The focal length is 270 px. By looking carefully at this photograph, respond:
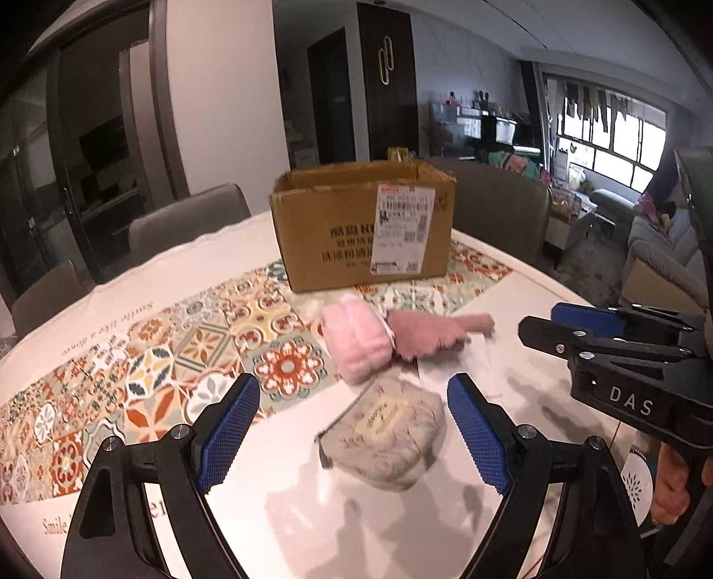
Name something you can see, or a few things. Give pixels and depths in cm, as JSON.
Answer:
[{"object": "grey fabric pouch", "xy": [388, 434], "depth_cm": 19.5}, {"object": "light pink fluffy roll", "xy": [354, 341], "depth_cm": 24.7}, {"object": "dusty pink fuzzy cloth", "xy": [428, 330], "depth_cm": 23.5}, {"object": "open cardboard box", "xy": [363, 227], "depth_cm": 33.4}, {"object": "patterned tile runner", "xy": [147, 356], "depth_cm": 30.7}]

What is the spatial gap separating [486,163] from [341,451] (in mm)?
1550

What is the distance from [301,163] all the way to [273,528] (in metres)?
3.837

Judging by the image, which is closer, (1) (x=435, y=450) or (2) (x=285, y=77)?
(1) (x=435, y=450)

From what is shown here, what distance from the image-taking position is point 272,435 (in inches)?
8.85

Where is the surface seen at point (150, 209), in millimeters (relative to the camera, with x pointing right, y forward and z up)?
(-1235, 1264, 573)

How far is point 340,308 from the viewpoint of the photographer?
0.905 feet

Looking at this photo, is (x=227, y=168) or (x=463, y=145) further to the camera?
(x=463, y=145)

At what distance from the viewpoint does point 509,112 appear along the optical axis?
3008 millimetres

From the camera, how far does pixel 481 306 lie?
342mm

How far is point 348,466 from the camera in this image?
18.1 cm

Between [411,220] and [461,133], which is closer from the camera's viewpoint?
[411,220]

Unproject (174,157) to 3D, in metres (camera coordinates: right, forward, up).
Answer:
(-0.918, 1.036, 0.744)

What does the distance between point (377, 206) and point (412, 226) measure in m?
0.056

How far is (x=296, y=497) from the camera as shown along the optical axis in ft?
0.583

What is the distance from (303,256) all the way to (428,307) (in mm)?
177

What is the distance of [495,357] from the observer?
27.3cm

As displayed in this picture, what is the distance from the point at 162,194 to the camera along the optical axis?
1196 millimetres
